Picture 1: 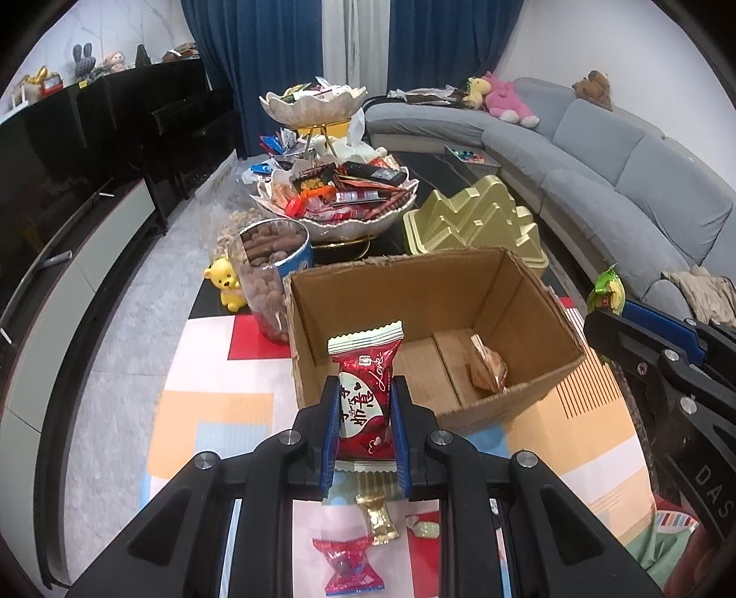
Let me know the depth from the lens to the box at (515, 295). 0.278 metres
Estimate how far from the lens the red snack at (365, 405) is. 0.108 metres
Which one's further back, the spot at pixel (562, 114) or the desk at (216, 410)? The spot at pixel (562, 114)
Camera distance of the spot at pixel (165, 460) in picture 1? 0.257 metres
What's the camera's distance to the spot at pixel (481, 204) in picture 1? 0.312 metres
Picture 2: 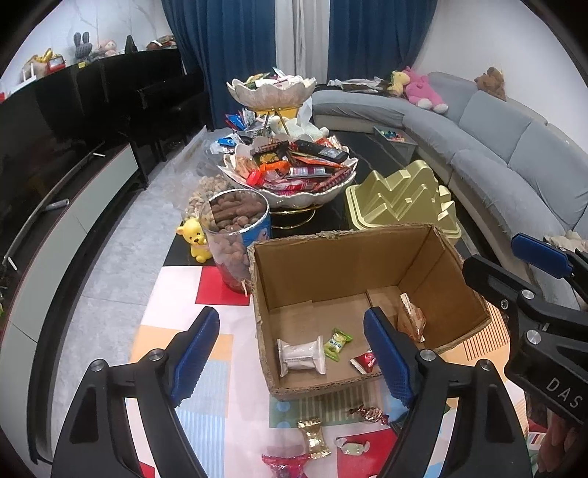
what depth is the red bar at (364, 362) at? 0.265 metres
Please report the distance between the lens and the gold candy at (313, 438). 0.208 metres
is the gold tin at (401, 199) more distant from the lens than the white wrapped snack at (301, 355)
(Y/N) Y
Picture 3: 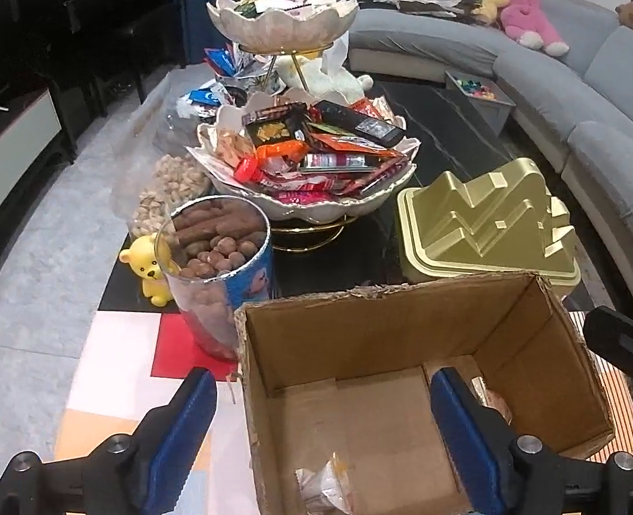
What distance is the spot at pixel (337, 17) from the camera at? 0.353 metres
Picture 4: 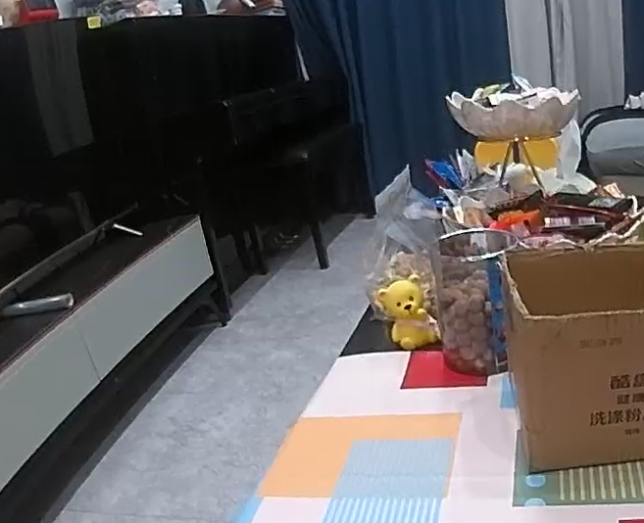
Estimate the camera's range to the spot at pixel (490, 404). 0.578 metres
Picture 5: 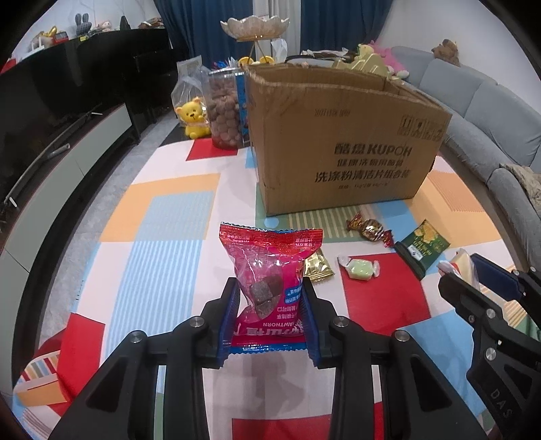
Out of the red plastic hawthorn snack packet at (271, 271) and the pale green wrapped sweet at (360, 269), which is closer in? The red plastic hawthorn snack packet
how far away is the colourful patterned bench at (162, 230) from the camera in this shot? 0.240 metres
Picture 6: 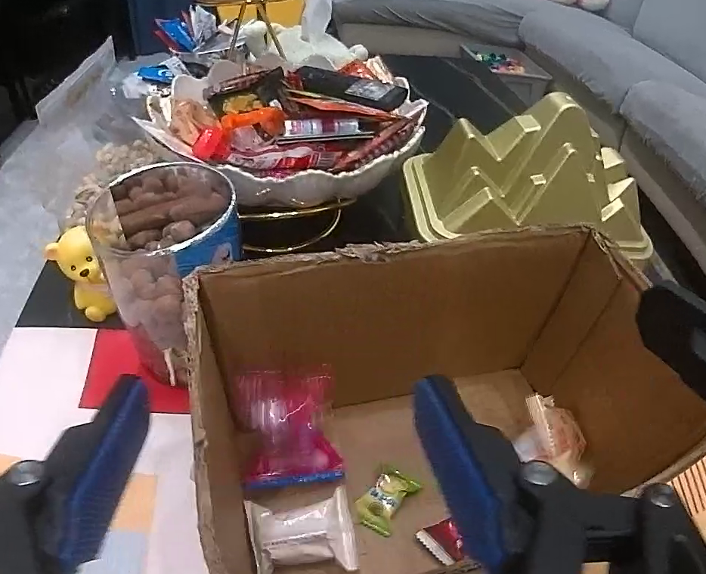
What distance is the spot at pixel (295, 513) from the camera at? 0.244 metres
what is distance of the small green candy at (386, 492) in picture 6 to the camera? 0.269 metres
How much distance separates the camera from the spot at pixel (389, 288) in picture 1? 0.278 metres
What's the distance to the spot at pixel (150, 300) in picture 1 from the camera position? 1.000 metres
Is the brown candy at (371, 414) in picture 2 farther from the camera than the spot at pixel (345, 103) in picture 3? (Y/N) N
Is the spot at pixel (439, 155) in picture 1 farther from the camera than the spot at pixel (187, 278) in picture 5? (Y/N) Y
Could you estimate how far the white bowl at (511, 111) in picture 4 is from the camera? 0.778 metres
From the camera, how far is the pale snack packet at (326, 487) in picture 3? 0.245 metres
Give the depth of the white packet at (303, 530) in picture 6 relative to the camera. 0.233 metres
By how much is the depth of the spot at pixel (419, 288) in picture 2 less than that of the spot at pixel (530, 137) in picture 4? 0.503 metres
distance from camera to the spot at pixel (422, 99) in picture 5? 0.184 metres
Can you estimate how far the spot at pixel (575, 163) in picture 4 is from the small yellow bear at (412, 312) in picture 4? 0.514 metres
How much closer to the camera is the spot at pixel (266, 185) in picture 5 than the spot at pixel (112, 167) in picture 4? 1.775 metres
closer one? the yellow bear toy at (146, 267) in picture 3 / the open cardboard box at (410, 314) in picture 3 The open cardboard box
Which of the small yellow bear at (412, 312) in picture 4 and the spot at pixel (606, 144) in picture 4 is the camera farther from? The spot at pixel (606, 144) in picture 4
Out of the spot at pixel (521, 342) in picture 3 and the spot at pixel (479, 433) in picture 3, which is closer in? The spot at pixel (479, 433) in picture 3
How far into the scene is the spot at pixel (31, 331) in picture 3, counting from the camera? 0.792 metres
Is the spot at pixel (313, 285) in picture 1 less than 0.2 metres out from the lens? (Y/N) N
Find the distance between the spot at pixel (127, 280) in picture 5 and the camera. 0.195 metres
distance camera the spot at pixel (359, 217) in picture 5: 0.219 metres
